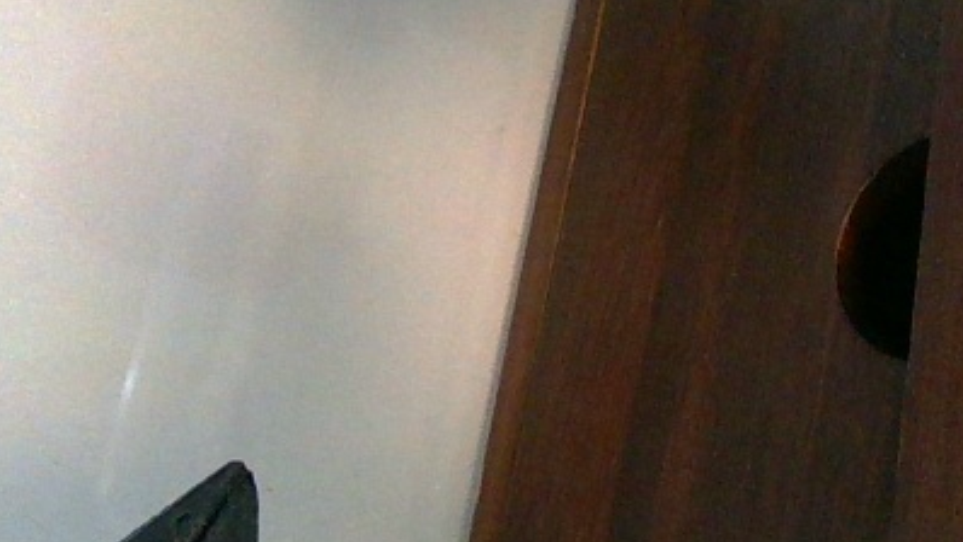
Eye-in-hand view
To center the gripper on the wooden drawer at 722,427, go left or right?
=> right
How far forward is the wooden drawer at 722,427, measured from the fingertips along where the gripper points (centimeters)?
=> 6.7
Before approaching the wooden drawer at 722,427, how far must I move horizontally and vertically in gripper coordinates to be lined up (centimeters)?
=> right: 1.9 / down: 4.1
